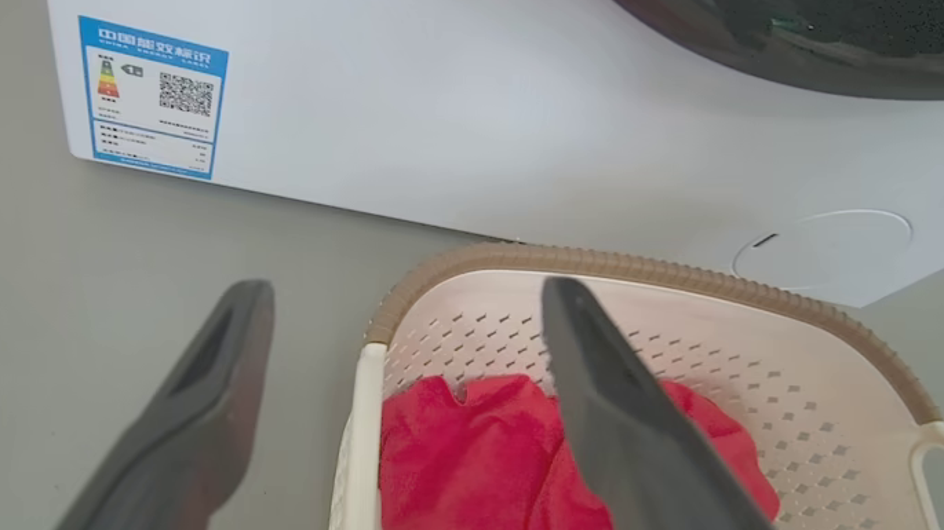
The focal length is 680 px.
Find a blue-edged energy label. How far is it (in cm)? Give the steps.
Pixel: (152, 95)
Edges: (86, 87), (220, 113)
Apparent span = sqrt((220 - 86)^2 + (113 - 87)^2) = 136 px
True span: about 7.4 cm
Depth = focal length * true span / apparent span = 680 * 7.4 / 136 = 37.0 cm
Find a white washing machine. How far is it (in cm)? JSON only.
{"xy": [365, 0], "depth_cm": 32.9}
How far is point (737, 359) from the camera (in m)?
0.394
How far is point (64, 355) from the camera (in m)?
0.366
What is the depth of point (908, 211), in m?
0.428
